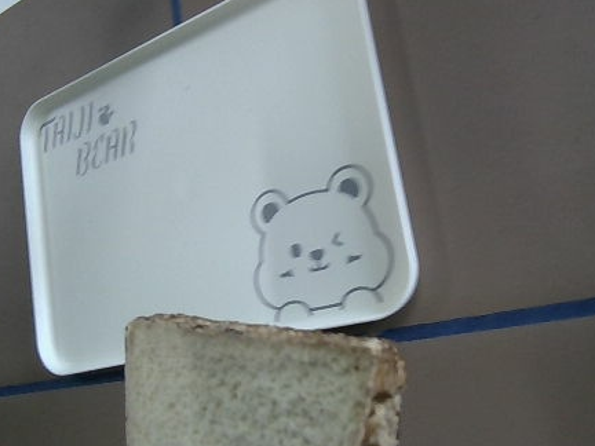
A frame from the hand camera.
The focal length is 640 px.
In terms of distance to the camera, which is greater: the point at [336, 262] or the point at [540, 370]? The point at [336, 262].
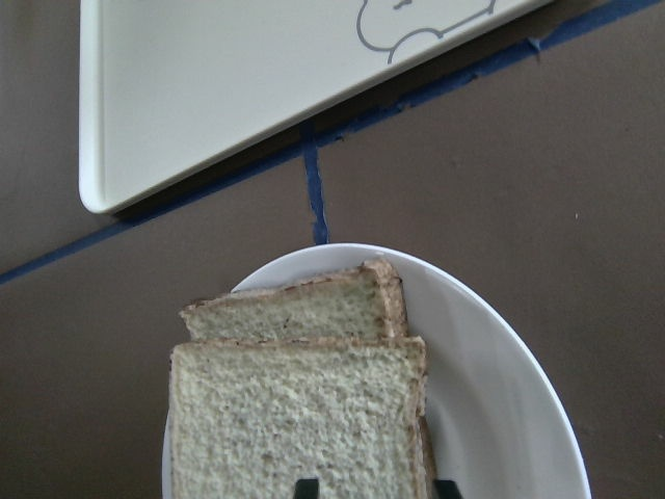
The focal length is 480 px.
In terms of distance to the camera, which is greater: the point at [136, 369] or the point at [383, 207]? The point at [136, 369].
